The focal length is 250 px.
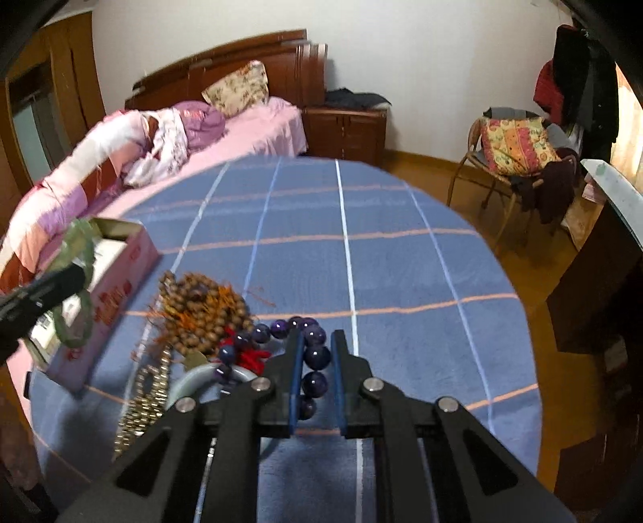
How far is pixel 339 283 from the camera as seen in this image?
0.689 ft

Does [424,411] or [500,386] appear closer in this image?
[424,411]

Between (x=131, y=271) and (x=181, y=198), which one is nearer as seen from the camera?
(x=131, y=271)

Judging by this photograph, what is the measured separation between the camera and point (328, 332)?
181 mm

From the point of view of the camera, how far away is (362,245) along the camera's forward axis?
236mm

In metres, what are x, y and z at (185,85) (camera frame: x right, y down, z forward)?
(-1.037, -1.533, 1.341)

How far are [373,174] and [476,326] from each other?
24.8 cm

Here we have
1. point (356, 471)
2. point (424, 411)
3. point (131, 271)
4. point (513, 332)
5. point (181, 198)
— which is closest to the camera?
point (424, 411)

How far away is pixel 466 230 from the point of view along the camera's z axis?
0.782 ft

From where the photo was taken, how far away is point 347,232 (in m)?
0.25

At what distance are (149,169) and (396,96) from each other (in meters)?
1.66

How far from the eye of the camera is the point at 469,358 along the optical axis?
0.480 ft

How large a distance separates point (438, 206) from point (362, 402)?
0.27 metres

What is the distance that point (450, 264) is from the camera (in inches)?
8.22

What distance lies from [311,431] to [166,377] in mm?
117

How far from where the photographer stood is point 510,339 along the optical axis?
148 millimetres

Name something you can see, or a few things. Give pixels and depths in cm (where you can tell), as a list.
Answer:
- silver bead chain [145,398]
- blue checked tablecloth [402,282]: 20.3 cm
- dark cabinet [595,274]
- tin box [121,258]: 19.3 cm
- brown wooden bead string [201,310]
- pale bangle [189,382]

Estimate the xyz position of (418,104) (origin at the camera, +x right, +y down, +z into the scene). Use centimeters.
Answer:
(77.5, -124.9, 137.1)
